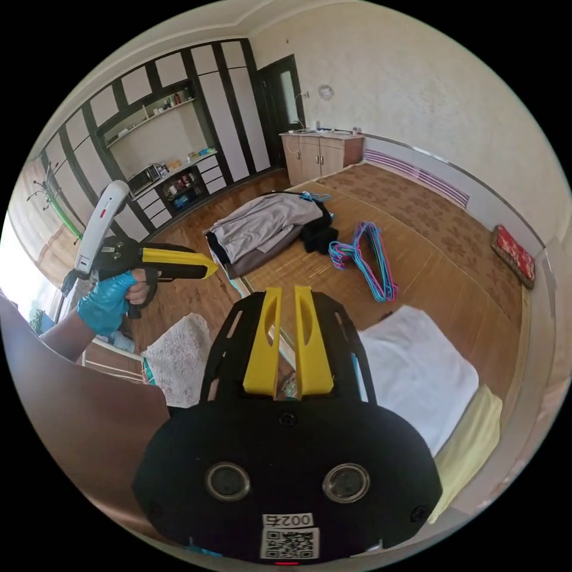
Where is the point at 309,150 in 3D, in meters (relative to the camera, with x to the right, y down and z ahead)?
(0.302, -1.996, 1.927)

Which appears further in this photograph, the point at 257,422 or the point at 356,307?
the point at 356,307

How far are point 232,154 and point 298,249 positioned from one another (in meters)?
3.252

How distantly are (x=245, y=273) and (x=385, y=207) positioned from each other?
1.207m

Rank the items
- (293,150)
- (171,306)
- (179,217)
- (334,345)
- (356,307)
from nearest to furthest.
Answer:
1. (334,345)
2. (356,307)
3. (171,306)
4. (293,150)
5. (179,217)

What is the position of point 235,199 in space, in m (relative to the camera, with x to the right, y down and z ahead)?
(-1.026, -1.704, 2.872)

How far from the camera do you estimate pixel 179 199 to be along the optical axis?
2684 mm

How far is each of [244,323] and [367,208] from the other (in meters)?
1.401

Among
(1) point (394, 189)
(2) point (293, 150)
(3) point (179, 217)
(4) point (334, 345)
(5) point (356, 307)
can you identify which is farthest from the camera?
(3) point (179, 217)

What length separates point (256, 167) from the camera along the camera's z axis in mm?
3144

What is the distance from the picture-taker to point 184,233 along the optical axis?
8.279 feet

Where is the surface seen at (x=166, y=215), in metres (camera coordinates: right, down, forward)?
(-2.431, -1.448, 2.612)

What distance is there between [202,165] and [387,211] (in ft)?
10.945

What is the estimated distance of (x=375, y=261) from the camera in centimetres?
82.3

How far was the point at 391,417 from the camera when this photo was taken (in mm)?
42

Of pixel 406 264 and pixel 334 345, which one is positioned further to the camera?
pixel 406 264

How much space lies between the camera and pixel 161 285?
187.2 cm

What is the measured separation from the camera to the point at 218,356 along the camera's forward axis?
0.225 feet

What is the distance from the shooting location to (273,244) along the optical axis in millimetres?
955

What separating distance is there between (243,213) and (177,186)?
2.735 m

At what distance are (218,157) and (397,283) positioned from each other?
3691 mm

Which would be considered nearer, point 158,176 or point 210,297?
point 210,297

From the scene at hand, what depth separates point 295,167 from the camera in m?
2.395
